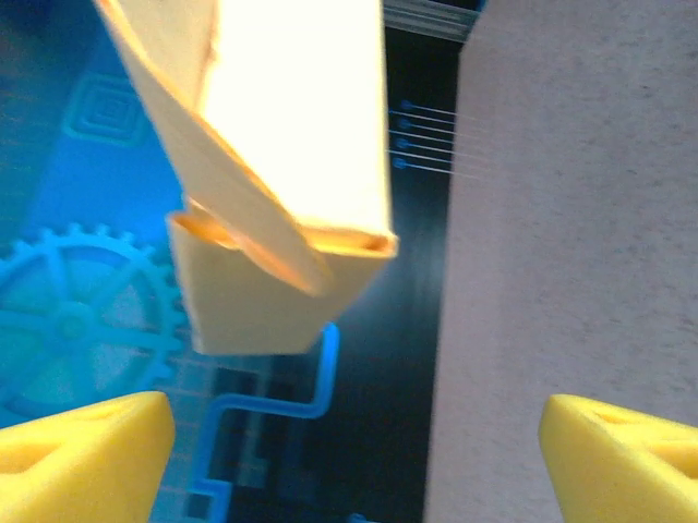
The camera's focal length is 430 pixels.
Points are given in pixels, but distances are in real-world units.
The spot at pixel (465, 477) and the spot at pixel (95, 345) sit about 47 cm from each other.
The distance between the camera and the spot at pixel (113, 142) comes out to 61 cm.
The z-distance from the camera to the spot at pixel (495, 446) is 38 cm.
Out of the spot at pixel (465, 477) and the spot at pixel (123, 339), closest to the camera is the spot at pixel (465, 477).
